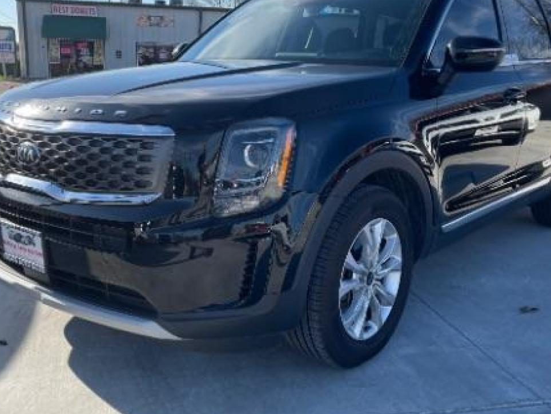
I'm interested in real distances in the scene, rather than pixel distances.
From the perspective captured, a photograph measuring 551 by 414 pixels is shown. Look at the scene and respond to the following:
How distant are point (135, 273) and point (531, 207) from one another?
4.12 meters

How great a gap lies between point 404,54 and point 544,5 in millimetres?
2316

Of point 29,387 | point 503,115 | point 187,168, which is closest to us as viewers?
point 187,168

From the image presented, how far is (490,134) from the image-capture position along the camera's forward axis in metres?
3.84

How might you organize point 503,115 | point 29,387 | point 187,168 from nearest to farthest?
point 187,168
point 29,387
point 503,115

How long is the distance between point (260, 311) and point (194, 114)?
78cm

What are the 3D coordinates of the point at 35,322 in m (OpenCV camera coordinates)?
(-1.30, 0.62, 3.51)

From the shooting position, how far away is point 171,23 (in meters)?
40.0

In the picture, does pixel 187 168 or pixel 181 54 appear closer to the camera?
pixel 187 168

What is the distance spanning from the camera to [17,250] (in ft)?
9.16

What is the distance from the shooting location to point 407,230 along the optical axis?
3208 mm

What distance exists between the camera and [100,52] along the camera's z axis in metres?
39.4

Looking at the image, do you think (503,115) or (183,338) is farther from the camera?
(503,115)

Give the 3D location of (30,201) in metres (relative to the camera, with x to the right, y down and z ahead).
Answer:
(-1.00, -0.02, 2.66)

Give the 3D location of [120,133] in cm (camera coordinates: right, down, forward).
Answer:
(-58, -27, 242)

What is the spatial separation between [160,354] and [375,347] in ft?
3.44

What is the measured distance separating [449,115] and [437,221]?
0.56 metres

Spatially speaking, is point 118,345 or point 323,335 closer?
point 323,335

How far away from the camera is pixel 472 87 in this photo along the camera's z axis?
3.66 meters

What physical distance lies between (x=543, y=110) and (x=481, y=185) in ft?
3.58

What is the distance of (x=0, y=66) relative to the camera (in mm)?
37423

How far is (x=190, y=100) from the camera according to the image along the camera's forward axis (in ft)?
8.22

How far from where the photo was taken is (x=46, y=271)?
106 inches
